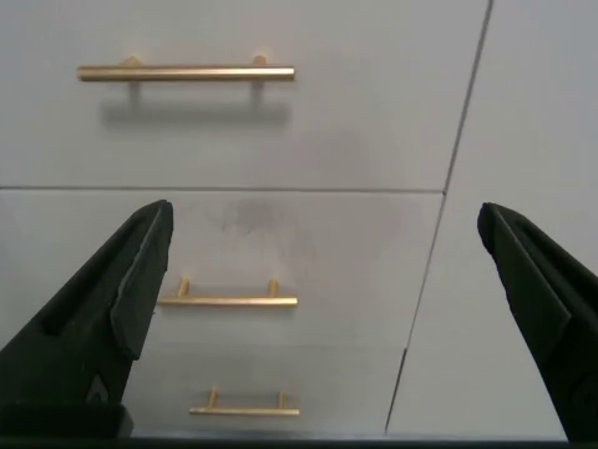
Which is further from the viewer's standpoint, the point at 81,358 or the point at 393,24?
the point at 393,24

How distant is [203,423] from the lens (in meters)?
0.668

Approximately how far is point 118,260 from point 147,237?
0.012m

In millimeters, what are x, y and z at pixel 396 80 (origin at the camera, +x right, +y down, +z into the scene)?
(75, -110, 311)

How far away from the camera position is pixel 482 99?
1.052ft

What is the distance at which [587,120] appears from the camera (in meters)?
0.331

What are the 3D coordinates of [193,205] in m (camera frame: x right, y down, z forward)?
(-0.098, -0.018, 0.381)

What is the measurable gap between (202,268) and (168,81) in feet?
0.657

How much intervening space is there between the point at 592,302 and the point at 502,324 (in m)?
0.458

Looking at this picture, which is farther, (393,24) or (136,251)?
(393,24)

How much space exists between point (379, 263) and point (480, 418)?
1.348 ft

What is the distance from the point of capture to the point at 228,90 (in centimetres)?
31.2

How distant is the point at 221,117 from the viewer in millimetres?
326

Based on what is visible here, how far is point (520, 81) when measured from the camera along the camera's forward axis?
312 mm

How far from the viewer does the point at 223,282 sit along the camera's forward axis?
448mm

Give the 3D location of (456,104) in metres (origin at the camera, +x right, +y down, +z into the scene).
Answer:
(0.126, -0.096, 0.323)

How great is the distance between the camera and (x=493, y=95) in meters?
0.319

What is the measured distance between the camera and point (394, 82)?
0.312m

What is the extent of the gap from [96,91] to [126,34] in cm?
5.3

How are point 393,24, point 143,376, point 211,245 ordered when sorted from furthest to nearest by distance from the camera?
1. point 143,376
2. point 211,245
3. point 393,24

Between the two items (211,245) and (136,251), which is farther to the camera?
(211,245)

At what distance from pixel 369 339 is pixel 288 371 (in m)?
0.127

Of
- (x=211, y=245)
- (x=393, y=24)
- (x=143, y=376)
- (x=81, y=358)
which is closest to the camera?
(x=81, y=358)
